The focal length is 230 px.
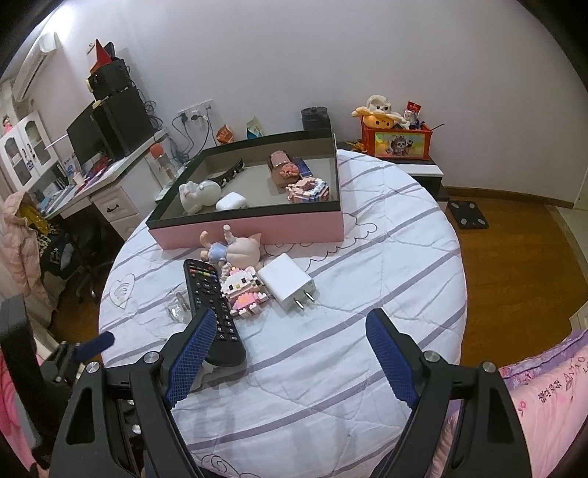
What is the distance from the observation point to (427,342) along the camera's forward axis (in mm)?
167

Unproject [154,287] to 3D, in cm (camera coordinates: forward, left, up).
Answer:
(27.8, 19.2, -5.1)

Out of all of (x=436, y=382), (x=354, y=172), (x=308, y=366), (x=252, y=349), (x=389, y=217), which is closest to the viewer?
(x=436, y=382)

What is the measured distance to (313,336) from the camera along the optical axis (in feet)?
0.651

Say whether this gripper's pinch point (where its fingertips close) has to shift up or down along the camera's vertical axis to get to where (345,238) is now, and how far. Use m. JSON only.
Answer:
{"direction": "up", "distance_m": 0.053}

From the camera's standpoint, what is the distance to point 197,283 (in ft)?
0.763

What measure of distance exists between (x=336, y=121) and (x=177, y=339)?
4.092ft

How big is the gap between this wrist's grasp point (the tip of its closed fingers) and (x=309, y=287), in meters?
0.098

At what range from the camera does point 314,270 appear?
0.248 meters

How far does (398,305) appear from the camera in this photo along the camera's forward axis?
19.9 cm

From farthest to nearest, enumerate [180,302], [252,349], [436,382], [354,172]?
[354,172], [180,302], [252,349], [436,382]

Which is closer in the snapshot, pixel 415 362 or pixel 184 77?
pixel 415 362

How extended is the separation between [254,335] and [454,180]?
5.253 feet

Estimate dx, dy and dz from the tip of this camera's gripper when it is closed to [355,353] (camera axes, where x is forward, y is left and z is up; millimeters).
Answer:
(50, -56, -53)

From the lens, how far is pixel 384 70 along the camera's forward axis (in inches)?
30.55

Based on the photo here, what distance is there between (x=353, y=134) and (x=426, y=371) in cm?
127.0

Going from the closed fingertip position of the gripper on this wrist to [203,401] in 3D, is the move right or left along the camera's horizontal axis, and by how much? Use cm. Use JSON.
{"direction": "left", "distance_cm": 8.3}

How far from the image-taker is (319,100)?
0.970 m

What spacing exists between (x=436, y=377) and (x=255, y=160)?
460mm

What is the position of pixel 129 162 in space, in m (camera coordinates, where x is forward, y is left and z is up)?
(0.867, 0.804, 0.449)

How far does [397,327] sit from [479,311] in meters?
0.998

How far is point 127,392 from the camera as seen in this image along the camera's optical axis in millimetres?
55

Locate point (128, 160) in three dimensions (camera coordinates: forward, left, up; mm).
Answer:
(857, 810, 459)

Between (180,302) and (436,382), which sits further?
(180,302)

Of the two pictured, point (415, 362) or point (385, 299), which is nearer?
point (415, 362)

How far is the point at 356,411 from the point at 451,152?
1.492m

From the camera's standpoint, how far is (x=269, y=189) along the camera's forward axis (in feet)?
1.200
